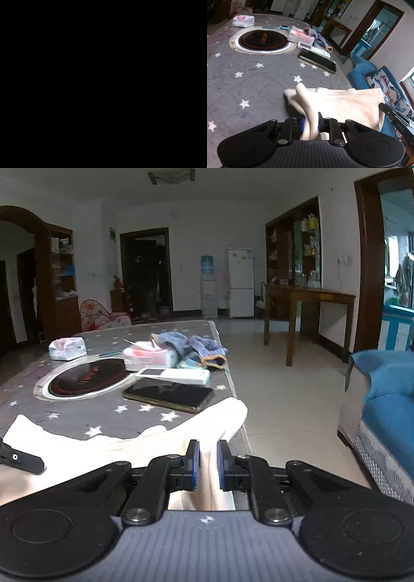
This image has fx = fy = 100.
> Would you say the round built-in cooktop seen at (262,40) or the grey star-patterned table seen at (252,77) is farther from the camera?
round built-in cooktop
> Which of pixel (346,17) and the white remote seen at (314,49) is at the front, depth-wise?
white remote seen at (314,49)
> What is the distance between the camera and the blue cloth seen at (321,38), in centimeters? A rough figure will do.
45
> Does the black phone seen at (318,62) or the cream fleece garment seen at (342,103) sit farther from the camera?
black phone
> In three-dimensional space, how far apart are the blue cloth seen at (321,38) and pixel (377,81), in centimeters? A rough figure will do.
127
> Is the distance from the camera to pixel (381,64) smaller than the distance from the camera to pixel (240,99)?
No
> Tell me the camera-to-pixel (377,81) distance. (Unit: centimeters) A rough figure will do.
124
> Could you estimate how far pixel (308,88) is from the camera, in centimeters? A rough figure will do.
24
